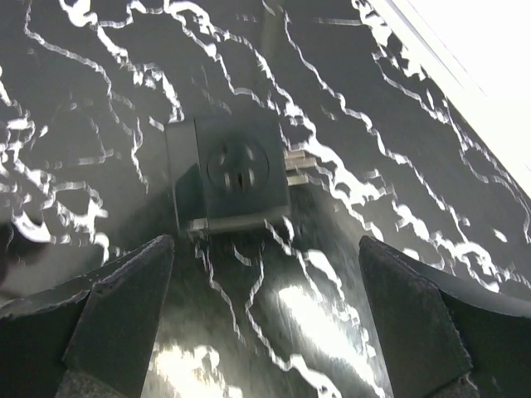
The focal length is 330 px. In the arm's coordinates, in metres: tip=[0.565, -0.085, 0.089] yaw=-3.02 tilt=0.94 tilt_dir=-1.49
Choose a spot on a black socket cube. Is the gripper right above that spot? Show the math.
Black socket cube: at (227, 165)
Going straight down, the gripper lands at: (260, 238)
Error right in the image ≈ -0.018 m
Error up in the image ≈ 0.040 m
Image right, in the arm's axes = (cos(yaw), sin(yaw)) = (cos(-3.02), sin(-3.02)) = (-0.993, -0.121)
Image up, in the arm's axes = (-sin(yaw), cos(yaw)) = (0.121, -0.993)
Move = error right × image right + error up × image up = -0.018 × (-0.993, -0.121) + 0.040 × (0.121, -0.993) = (0.023, -0.038) m
Target = tip + move = (0.565, -0.085) + (0.023, -0.038) = (0.588, -0.123) m
Distance to move = √(0.023² + (-0.038)²) = 0.044 m
Lined up (within 0.02 m)? 0.044 ≥ 0.02, so no
